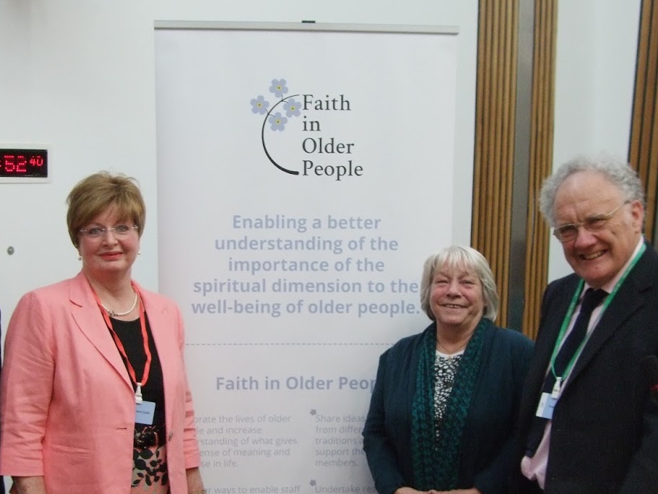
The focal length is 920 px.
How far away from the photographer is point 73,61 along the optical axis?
12.1ft

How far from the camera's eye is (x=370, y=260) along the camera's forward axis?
2.78m

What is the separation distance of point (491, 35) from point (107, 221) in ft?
10.4

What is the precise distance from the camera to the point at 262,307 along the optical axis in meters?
2.74

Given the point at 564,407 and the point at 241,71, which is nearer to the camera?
the point at 564,407

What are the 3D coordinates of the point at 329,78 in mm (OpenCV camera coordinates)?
(0, -490, 2750)

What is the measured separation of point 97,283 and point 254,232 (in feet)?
1.68

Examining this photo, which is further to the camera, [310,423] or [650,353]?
[310,423]

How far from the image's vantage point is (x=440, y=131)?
9.13 ft

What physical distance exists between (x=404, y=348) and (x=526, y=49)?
9.88ft

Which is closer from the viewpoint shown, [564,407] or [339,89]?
[564,407]

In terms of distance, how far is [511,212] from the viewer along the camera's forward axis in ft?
16.9

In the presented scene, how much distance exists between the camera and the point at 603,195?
2090 mm

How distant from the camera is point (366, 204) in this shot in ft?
9.09

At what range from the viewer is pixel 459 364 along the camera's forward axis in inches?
103

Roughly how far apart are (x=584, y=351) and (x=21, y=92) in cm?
240

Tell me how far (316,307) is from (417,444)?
510 millimetres

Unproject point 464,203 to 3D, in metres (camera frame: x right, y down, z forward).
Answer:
(0.72, -0.23, 4.94)

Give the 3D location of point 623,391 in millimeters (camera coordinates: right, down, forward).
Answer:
(653, 320, 2027)

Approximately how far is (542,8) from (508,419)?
129 inches

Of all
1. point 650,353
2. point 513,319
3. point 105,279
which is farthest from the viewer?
point 513,319

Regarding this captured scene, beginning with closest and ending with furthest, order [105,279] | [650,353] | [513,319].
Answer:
[650,353] < [105,279] < [513,319]

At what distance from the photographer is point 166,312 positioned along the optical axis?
8.34 feet
